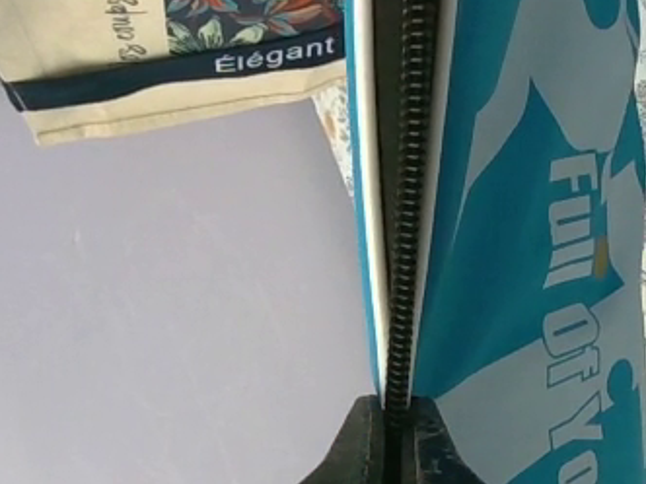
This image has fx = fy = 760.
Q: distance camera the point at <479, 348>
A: 15.3 cm.
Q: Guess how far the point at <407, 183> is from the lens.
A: 11.7 cm.
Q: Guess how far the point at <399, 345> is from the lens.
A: 12.4 cm.
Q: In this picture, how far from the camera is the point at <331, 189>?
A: 86.4 cm.
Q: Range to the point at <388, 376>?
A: 12.6 cm.
